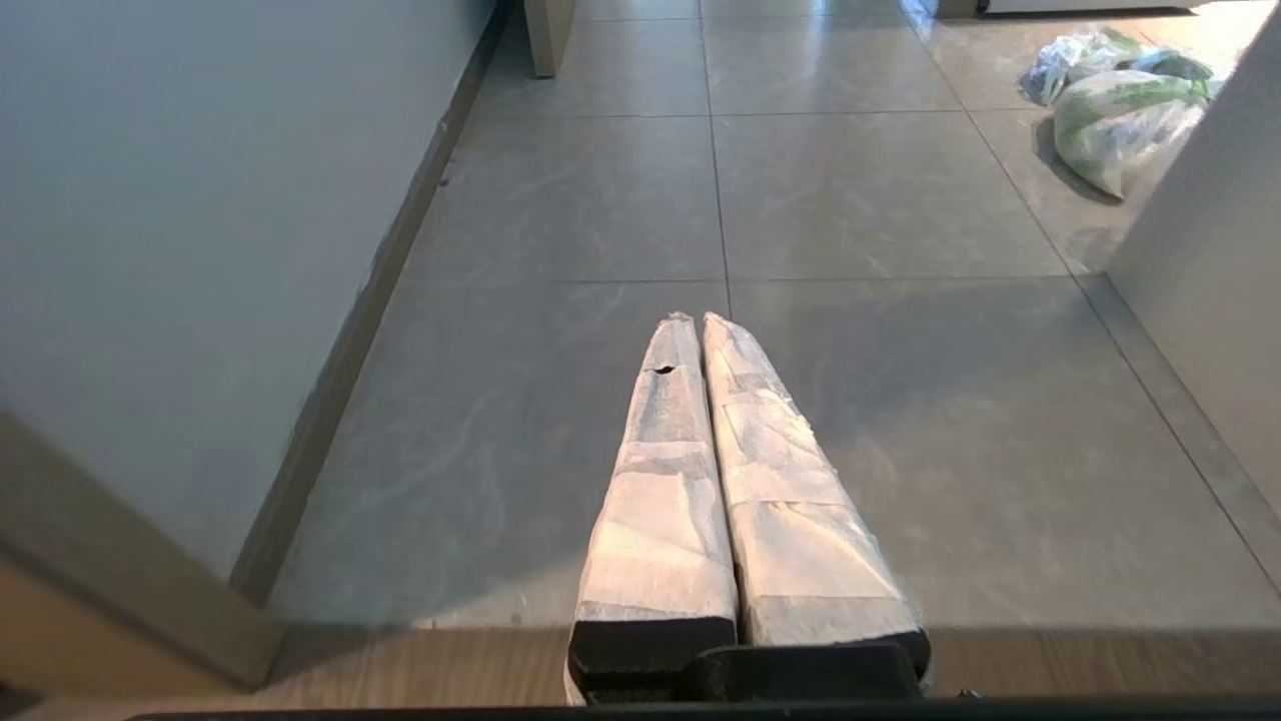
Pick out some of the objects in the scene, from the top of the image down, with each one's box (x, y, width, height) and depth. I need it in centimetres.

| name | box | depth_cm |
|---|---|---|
| translucent plastic bag | [1024, 26, 126, 80] | 148.7 |
| translucent plastic bag | [1053, 70, 156, 128] | 124.7 |

